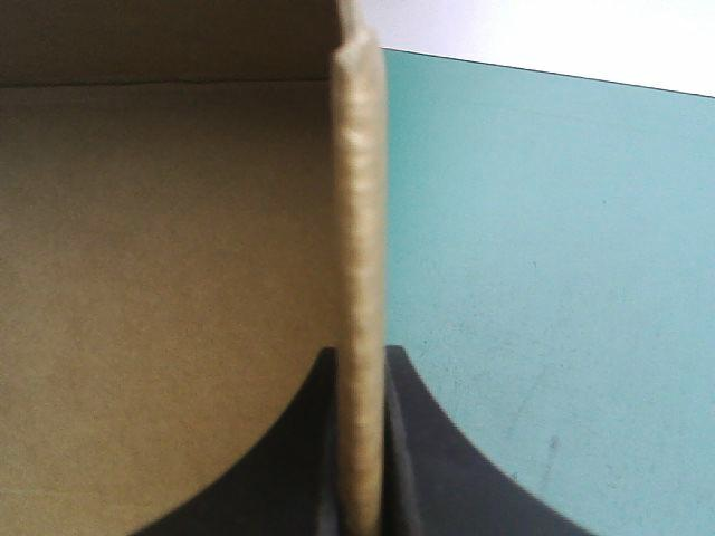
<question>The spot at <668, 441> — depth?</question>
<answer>The camera is 403 mm from the spot at <668, 441>.</answer>
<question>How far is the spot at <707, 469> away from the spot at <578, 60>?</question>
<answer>roughly 392 mm</answer>
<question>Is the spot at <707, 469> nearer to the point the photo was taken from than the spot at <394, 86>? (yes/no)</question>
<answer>yes</answer>
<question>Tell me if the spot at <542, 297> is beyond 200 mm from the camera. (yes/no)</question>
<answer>yes</answer>
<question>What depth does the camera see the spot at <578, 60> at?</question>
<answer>Roughly 572 mm.</answer>
